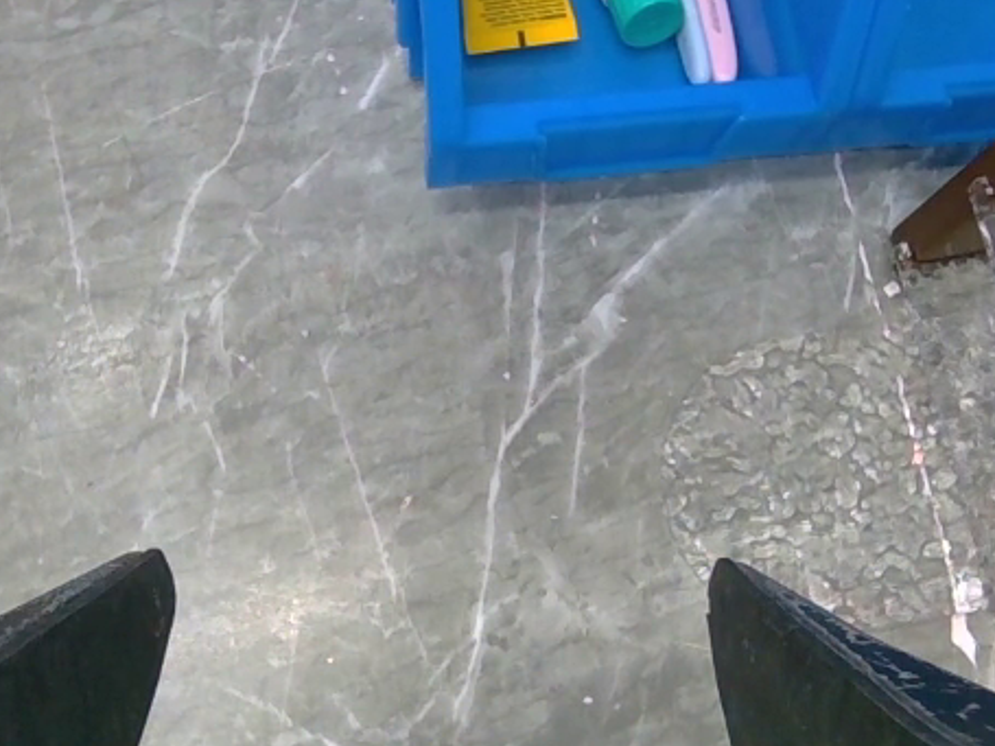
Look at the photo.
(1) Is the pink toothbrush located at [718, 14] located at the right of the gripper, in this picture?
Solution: yes
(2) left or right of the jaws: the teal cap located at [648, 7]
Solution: right
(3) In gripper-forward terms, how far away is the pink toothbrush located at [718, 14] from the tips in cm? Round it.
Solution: about 31 cm
